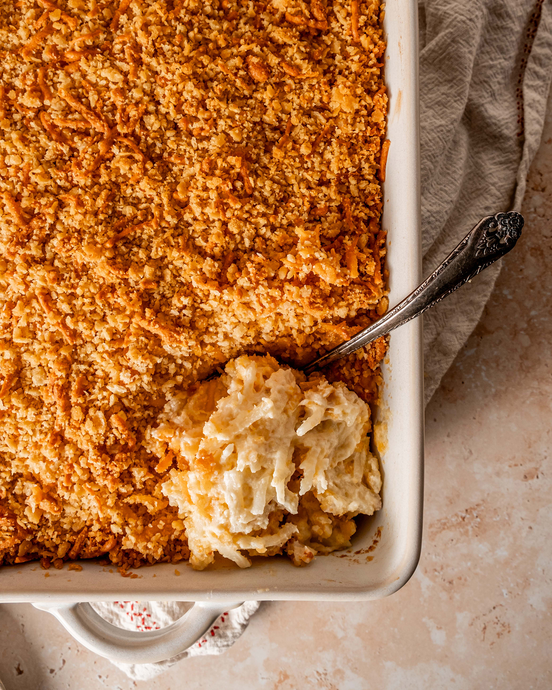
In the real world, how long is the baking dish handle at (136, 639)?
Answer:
94 millimeters
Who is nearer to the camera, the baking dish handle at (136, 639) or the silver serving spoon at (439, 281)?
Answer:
the silver serving spoon
